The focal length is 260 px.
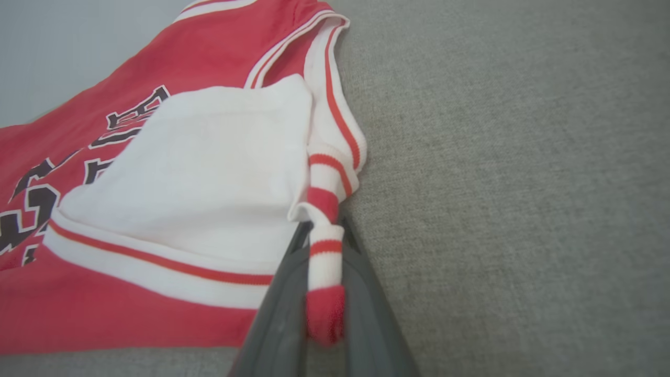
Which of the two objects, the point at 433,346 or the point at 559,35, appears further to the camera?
the point at 559,35

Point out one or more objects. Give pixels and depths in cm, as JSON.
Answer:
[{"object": "striped shoulder strap", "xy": [325, 246], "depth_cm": 7.2}]

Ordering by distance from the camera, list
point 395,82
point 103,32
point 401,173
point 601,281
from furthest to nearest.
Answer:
point 103,32 → point 395,82 → point 401,173 → point 601,281

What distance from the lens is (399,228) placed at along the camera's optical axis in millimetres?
90

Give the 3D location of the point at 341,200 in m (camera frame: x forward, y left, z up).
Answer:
(0.092, -0.003, -0.005)

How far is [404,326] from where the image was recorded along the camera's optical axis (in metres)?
0.076

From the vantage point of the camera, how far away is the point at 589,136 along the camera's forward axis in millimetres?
87

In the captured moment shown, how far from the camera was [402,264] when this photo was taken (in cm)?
8.4

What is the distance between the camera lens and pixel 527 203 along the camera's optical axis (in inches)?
3.23

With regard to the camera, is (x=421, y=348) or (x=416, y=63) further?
(x=416, y=63)

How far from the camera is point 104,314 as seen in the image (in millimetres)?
95

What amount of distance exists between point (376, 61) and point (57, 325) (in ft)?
0.629

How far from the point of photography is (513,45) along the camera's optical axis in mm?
122

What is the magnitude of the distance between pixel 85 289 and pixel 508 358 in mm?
150

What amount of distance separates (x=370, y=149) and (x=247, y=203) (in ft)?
0.180

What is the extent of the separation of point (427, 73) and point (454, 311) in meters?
0.107

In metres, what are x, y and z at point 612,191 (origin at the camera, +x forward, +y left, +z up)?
(0.076, -0.087, -0.001)

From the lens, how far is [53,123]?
0.229m
